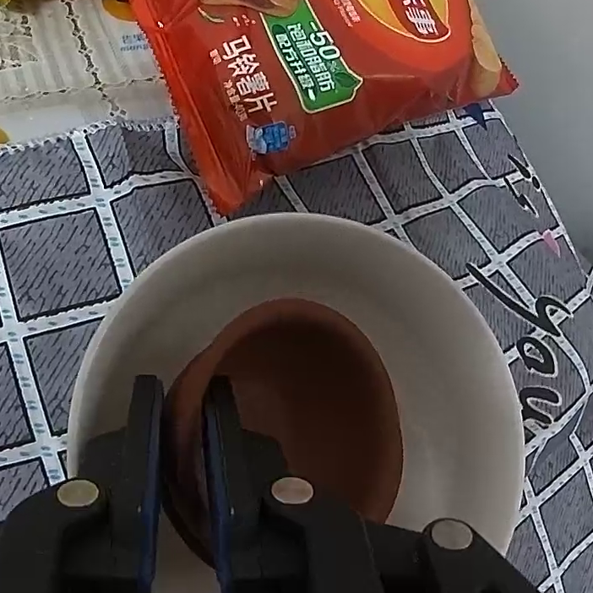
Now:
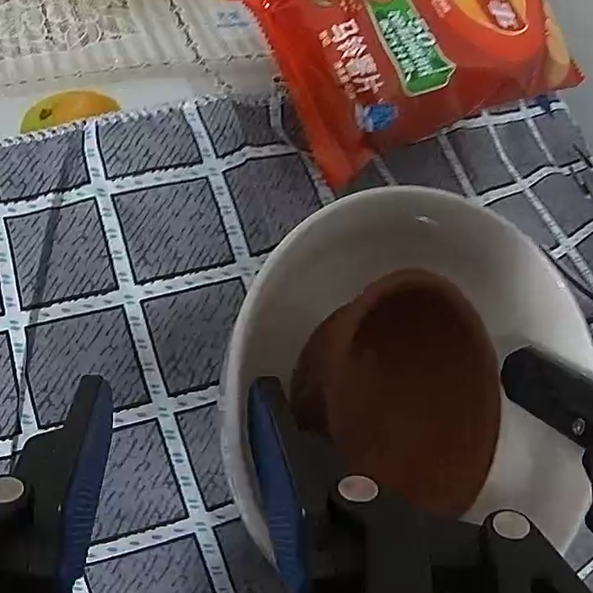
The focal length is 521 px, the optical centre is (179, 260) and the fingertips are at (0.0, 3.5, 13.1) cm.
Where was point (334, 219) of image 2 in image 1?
[200, 250]
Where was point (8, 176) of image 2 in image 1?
out of view
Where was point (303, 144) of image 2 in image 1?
[195, 169]
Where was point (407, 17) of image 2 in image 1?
[309, 30]
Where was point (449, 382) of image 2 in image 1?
[342, 411]
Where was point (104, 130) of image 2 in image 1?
out of view
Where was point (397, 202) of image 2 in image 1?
[270, 229]
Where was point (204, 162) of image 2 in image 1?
[91, 193]
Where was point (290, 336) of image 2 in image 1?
[160, 374]
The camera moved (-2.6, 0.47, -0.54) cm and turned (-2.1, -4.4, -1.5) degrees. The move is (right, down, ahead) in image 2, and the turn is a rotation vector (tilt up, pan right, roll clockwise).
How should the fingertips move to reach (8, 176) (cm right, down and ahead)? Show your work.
Same point in image 1: out of view, so can't triangulate
Depth by eye ≈ 17.7 cm
Right of the camera ≈ -6.1 cm
Down from the camera ≈ -3.0 cm
Offset = (right, down, depth) - fingertips = (-6.1, -3.0, 17.7) - (0.0, 3.5, 13.1) = (-6.1, -6.5, 4.6) cm
If I closed now, would that point be between the fingertips? no
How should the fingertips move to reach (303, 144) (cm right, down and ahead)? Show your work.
Same point in image 1: (195, 169)
Lens distortion: small
With the camera's turn undone = (195, 169) rotated by (2.1, 4.4, 1.5) degrees = (238, 150)
Shift in x = 238 - 303 = -65 px
Pixels from centre = 238 - 179 = 59 px
Depth = (focal length × move right - pixels from centre × move ahead) / shift = (521 × (-2.6) - 59 × (-0.54)) / (-65) = (-1354.6 - (-31.86)) / (-65) = -1322.74 / (-65) = 20.3 cm
Right of the camera ≈ 5.0 cm
Down from the camera ≈ -4.7 cm
Offset = (right, down, depth) - fingertips = (5.0, -4.7, 20.3) - (0.0, 3.5, 13.1) = (5.0, -8.2, 7.2) cm
If I closed now, would that point be between the fingertips? no
